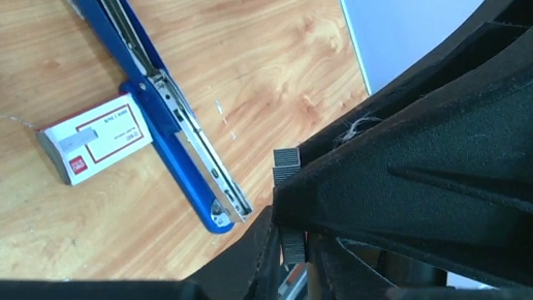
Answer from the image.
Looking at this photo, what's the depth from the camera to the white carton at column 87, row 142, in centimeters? 26.3 cm
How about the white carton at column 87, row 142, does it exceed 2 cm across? yes
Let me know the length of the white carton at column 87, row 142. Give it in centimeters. 6.7 cm
